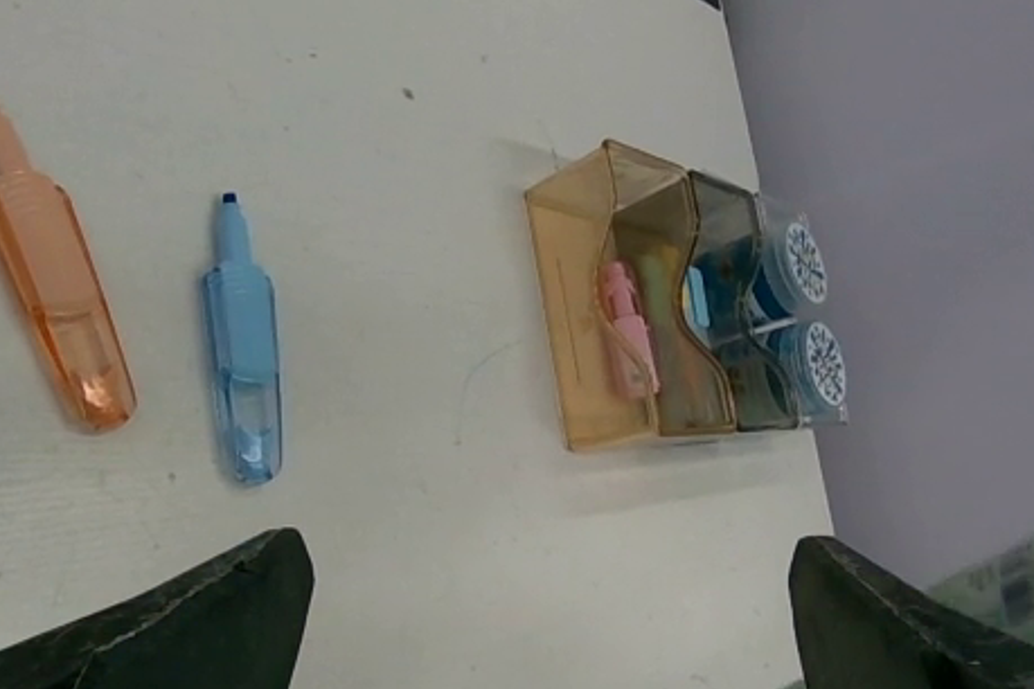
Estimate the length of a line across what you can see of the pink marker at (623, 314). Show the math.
True size ≈ 8.5 cm
Opposite edges: (613, 261), (639, 396)
Apparent size = √((639 - 613)² + (396 - 261)²) = 137 px
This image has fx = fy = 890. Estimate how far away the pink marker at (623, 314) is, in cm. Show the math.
Distance = focal length × true size / apparent size = 890 × 8.5 / 137 = 55.2 cm
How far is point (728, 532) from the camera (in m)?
0.603
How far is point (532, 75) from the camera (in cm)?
53.1
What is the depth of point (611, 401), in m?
0.515
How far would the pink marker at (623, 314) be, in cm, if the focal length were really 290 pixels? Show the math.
Distance = focal length × true size / apparent size = 290 × 8.5 / 137 = 18.0 cm
